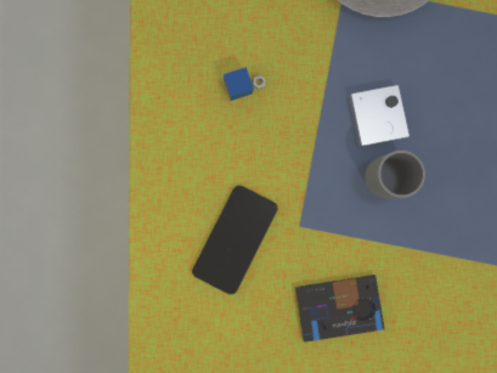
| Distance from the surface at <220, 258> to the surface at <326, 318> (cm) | 16.7 centimeters |
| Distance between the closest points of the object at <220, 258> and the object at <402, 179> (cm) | 12.9 centimeters |
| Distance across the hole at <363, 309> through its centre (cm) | 3.3 centimeters |
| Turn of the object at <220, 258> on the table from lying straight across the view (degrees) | 63 degrees |
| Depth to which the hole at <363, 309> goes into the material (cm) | 0.8 centimeters |
